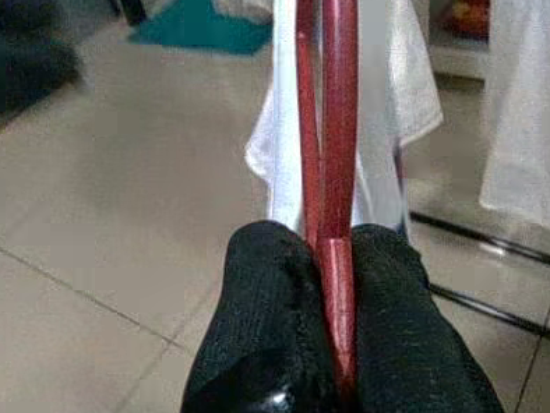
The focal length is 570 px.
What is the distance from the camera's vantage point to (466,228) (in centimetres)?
98.9

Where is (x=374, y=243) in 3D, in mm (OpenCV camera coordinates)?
(15, 6, 87)

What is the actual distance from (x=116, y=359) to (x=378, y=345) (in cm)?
94.9

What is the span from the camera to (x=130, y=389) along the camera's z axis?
901 mm

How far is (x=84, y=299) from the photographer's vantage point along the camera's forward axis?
1051 millimetres

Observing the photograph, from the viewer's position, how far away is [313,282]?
0.255 ft

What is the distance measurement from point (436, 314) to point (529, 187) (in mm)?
608

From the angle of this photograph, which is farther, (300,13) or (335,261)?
(300,13)

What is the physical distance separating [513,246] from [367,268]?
3.119 feet

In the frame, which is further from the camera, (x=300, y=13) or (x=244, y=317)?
(x=300, y=13)

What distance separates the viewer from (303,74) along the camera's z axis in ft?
0.412

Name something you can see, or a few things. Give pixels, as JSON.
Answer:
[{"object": "red hanger", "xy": [327, 103]}]

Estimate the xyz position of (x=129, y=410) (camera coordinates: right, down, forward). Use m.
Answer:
(-0.225, 0.314, 0.879)

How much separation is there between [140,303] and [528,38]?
75.4 cm

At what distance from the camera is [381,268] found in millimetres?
79

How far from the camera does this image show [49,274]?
112.1 cm

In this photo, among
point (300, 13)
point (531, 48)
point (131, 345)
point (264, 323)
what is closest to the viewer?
point (264, 323)

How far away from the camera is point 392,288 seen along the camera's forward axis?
75 mm
